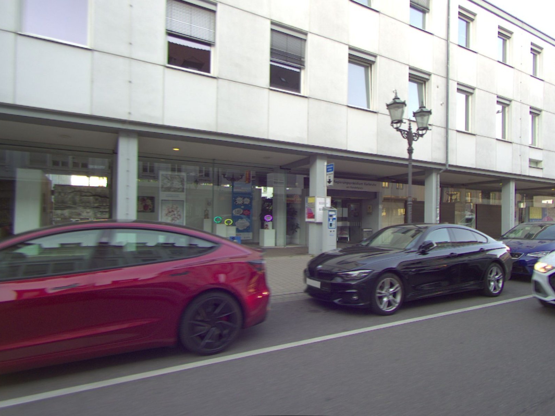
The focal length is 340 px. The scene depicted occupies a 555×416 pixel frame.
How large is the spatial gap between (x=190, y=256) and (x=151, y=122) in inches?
263

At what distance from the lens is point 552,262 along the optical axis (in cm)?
566

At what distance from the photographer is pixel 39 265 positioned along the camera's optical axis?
4.46 meters

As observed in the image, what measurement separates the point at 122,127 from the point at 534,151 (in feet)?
68.6

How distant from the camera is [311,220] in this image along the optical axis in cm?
1235

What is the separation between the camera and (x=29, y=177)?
1073 centimetres

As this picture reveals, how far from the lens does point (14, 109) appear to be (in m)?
8.07

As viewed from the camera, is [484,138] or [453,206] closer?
[484,138]

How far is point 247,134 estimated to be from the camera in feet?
35.0

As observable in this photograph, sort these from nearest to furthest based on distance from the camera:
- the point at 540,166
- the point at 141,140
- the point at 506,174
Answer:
the point at 141,140, the point at 506,174, the point at 540,166

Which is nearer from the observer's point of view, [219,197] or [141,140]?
[141,140]

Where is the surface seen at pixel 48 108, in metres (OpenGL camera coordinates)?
(-5.39, 2.26, -8.32)

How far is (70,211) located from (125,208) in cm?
308

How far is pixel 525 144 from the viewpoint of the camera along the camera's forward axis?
18.3m

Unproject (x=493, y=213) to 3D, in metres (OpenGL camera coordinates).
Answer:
(14.35, -0.36, -22.07)

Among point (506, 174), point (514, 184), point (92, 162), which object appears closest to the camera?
point (92, 162)

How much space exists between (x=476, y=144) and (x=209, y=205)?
13.0 meters

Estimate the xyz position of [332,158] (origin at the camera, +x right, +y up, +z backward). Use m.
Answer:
(2.20, 1.88, -13.47)

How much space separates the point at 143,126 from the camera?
30.6ft

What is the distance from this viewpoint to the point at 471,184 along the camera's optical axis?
22219 mm

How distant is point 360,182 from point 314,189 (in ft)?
16.2

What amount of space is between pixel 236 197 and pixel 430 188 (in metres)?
8.80

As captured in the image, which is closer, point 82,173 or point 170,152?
point 170,152
